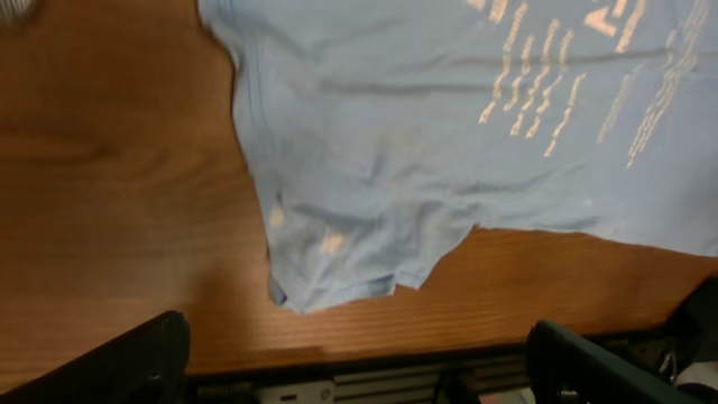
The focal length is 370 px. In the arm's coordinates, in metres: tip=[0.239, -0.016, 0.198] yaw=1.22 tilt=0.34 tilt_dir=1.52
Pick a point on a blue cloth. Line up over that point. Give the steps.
Blue cloth: at (442, 116)
Spot straight below the gripper: (272, 155)
Error right in the image: about 0.147 m
Error up in the image: about 0.025 m
Image right, in the arm's axes = (cos(yaw), sin(yaw)) = (cos(1.22), sin(1.22)) = (0.344, 0.939)
Image up, in the arm's axes = (-sin(yaw), cos(yaw)) = (-0.939, 0.344)
Move = error right * image right + error up * image up = 0.147 * (0.344, 0.939) + 0.025 * (-0.939, 0.344) = (0.027, 0.147) m
Target = tip + move = (0.239, -0.016) + (0.027, 0.147) = (0.266, 0.131) m
Length of the move = sqrt(0.027^2 + 0.147^2) = 0.149 m
Already lined up (within 0.02 m)? 0.149 >= 0.02, so no
